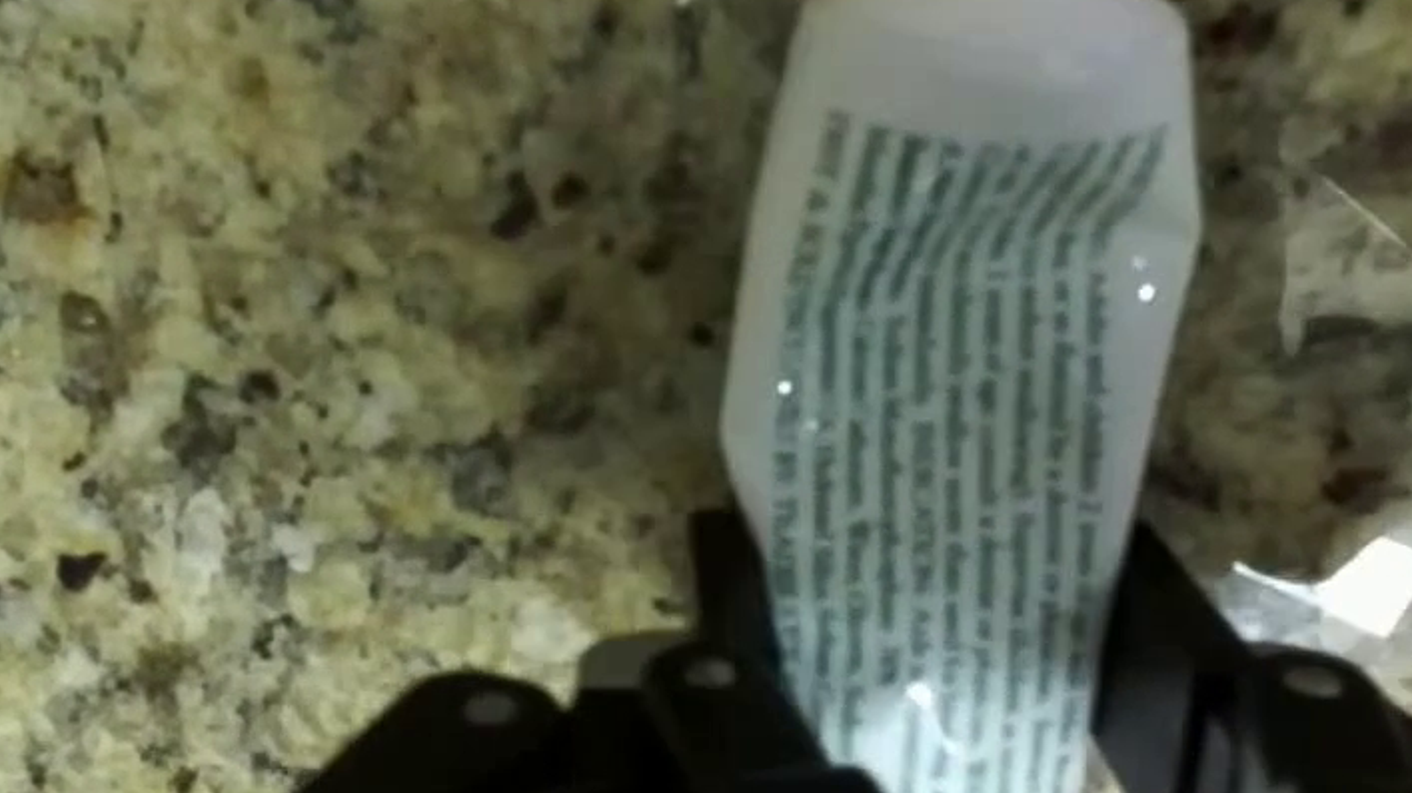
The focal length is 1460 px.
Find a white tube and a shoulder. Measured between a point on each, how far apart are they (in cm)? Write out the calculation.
White tube: at (961, 316), depth ≈ 14.2 cm
Shoulder: at (991, 44), depth ≈ 13.2 cm
Gap across the image ≈ 2.4 cm
Depth gap = 14.2 - 13.2 = 1.0 cm
Distance = √(gap across the image² + depth gap²) = √(2.4² + 1.0²) = 2.6 cm
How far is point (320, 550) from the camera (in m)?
0.191
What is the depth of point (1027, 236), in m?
0.139
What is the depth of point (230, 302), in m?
0.182
